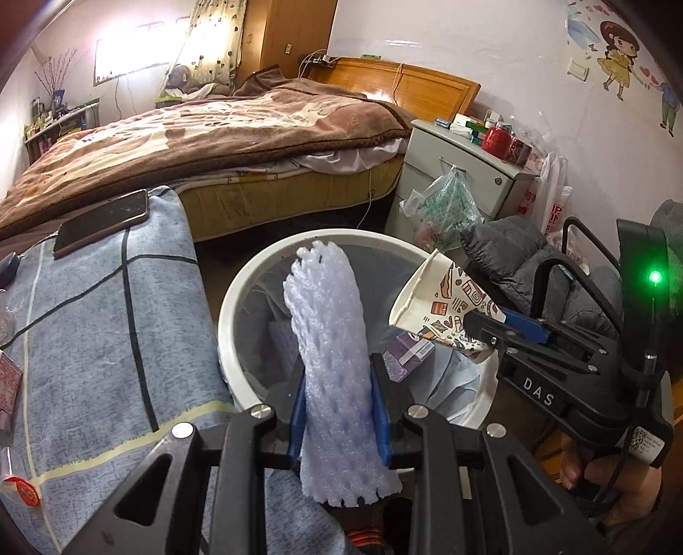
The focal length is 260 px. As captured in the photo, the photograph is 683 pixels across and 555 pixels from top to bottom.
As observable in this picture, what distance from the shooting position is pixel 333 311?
0.353ft

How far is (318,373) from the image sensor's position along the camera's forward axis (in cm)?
9.6

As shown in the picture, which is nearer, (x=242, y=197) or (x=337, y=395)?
(x=337, y=395)

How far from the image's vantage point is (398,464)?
0.065 meters

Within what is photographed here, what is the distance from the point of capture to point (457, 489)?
0.045 meters

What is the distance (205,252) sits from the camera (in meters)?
0.769

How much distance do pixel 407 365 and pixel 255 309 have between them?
0.160 metres

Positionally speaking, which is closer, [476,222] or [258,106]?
[476,222]

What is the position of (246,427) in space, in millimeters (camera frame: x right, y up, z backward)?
(-28, -40, -68)

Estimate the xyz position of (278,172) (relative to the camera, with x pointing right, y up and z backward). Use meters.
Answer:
(-0.165, 0.339, -0.664)

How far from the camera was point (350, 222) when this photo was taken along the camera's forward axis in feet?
3.279

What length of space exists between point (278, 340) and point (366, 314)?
0.116 metres

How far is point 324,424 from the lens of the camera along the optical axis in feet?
0.293

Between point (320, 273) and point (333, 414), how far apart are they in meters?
0.060

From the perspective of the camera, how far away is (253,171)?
2.064 feet

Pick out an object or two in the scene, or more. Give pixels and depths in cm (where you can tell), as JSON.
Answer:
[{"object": "purple carton", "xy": [406, 354], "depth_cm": 25.5}, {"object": "phone", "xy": [103, 222]}, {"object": "cup", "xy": [436, 303], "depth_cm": 19.2}, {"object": "small red lid", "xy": [21, 491]}, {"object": "white trash bin", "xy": [239, 290], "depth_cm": 20.5}, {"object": "white foam net sleeve", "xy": [331, 350]}]

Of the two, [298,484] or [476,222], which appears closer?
[298,484]

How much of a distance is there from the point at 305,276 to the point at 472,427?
0.157m
